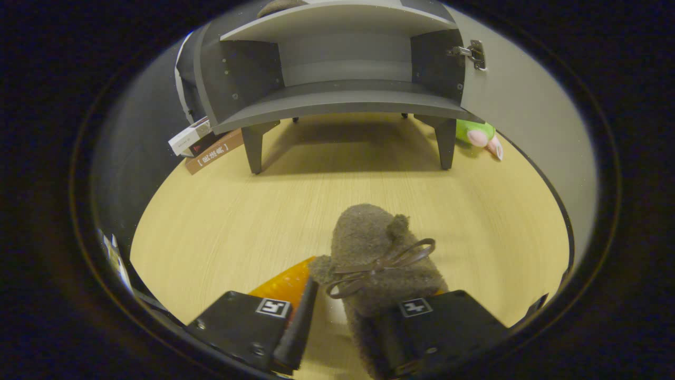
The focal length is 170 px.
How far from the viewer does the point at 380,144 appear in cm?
35.7

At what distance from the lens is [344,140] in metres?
0.38

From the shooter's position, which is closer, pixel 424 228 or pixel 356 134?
pixel 424 228

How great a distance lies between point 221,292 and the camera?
0.14m

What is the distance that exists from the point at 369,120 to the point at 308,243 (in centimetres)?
43.0

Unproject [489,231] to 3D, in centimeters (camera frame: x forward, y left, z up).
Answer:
(17.3, -20.6, -5.7)

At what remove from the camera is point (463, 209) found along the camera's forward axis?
0.688 ft

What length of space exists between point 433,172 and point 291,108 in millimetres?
257

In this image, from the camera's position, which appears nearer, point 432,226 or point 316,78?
point 432,226

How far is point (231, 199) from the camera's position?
10.29 inches

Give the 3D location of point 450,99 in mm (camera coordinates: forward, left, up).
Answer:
(201, -179, 187)

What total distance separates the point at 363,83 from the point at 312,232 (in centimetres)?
34.8

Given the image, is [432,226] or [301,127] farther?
[301,127]

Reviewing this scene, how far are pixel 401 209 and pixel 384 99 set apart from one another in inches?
6.59

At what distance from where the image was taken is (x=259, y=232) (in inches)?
8.20

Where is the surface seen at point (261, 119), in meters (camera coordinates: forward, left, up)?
(0.189, 0.107, 0.118)

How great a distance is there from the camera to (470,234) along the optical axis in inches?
6.99

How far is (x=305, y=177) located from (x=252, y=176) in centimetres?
11.6

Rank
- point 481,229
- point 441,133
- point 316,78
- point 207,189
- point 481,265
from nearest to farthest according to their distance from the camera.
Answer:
point 481,265 → point 481,229 → point 441,133 → point 207,189 → point 316,78

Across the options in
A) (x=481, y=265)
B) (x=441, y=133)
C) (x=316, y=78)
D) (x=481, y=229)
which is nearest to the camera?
(x=481, y=265)

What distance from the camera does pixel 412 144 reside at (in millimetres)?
353

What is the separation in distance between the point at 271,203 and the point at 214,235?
11.2 cm

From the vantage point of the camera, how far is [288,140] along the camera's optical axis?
400 millimetres
